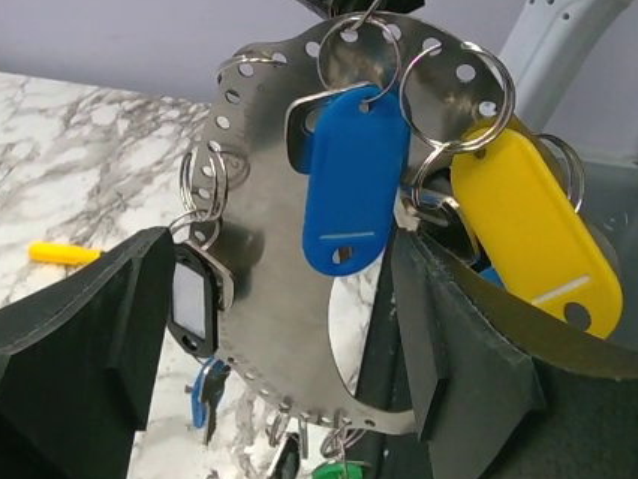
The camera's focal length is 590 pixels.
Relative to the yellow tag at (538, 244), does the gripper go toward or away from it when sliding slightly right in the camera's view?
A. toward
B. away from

A.

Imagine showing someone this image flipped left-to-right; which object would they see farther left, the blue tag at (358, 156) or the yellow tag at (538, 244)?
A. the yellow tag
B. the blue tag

A.

